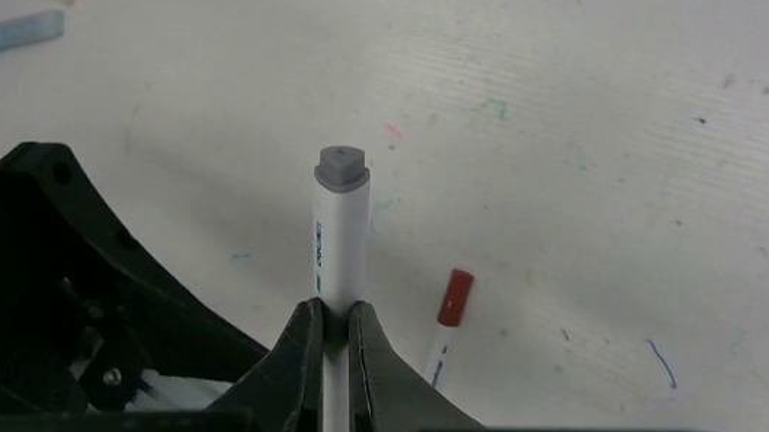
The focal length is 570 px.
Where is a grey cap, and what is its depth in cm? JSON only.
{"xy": [340, 172], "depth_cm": 12.9}
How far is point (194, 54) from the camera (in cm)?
42.2
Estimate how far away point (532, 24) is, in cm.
30.2
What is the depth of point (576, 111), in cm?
29.0
